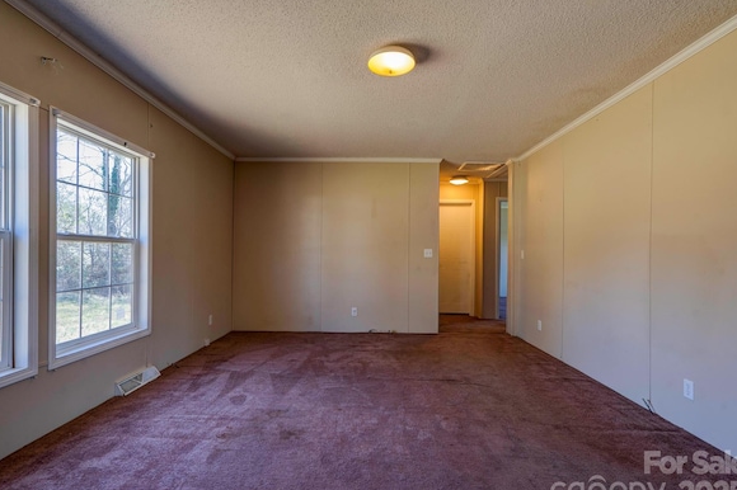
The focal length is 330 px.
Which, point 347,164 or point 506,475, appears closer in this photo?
point 506,475

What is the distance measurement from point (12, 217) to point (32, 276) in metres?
0.35

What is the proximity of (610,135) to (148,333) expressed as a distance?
14.8 feet

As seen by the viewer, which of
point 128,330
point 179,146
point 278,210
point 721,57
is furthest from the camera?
point 278,210

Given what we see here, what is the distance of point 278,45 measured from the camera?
221cm

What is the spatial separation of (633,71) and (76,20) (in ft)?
12.4

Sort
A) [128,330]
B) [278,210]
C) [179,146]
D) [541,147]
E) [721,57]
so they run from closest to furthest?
[721,57], [128,330], [179,146], [541,147], [278,210]

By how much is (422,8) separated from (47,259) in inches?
107

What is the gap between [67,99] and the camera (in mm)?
2199

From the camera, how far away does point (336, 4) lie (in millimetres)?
1855

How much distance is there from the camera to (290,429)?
214 centimetres

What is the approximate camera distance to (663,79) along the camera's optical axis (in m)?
2.40

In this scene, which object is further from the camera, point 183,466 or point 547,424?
point 547,424

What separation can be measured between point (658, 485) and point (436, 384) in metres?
1.57

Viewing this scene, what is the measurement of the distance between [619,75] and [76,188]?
4109 millimetres

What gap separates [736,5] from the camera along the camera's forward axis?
1.83 metres

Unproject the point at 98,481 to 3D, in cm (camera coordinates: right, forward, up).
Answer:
(-137, 162, -120)

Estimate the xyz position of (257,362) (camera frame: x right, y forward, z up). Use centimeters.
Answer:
(-119, 347, -127)

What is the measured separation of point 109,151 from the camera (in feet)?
8.70

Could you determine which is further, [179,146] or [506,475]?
[179,146]

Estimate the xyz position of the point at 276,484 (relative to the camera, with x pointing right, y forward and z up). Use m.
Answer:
(-0.47, 1.62, -1.22)

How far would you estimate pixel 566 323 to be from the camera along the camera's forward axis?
350cm

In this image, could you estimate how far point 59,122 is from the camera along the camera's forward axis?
7.11 ft
